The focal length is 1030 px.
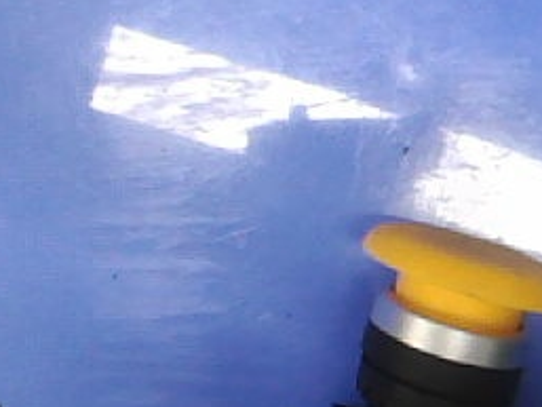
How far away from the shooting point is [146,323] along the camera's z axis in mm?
211

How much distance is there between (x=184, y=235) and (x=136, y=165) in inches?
0.67

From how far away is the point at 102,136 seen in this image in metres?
0.211

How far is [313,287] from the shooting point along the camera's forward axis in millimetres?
207

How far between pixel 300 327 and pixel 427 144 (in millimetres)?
45

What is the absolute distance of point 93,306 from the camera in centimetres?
21.2

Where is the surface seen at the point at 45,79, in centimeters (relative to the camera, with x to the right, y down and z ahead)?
(-4.5, -2.5, 21.2)

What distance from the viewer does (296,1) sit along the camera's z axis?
0.679 ft

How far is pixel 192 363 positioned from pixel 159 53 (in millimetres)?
63

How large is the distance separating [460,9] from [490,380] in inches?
2.92

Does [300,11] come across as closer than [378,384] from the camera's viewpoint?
No

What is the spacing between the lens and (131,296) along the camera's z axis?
21.1cm

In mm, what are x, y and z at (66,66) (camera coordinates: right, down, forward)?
(-41, -27, 212)

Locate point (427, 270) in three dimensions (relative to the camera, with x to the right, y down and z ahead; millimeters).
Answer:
(27, 11, 174)

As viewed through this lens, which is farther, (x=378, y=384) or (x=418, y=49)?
(x=418, y=49)

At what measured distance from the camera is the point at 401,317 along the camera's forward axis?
17.8 cm

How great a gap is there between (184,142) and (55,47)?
0.032 meters

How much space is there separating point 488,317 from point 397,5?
6.7cm

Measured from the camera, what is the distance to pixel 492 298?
6.70 inches

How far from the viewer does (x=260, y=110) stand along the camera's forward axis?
20.8 cm
